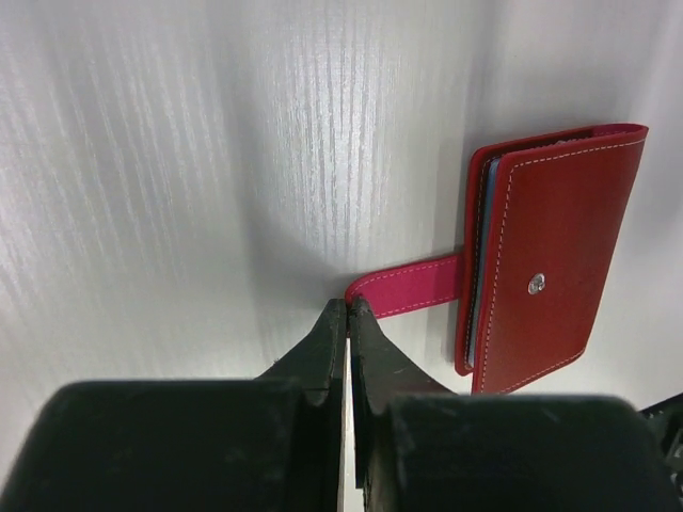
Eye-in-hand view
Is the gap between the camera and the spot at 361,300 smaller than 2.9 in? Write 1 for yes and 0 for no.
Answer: 0
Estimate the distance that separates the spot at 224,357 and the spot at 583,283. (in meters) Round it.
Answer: ~0.14 m
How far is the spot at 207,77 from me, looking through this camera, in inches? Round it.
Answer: Estimated at 4 in.
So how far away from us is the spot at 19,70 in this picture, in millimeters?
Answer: Looks like 91 mm.
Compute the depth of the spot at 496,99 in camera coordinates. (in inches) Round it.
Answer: Roughly 6 in from the viewpoint.
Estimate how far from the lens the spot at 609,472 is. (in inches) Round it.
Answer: It's roughly 1 in from the lens.
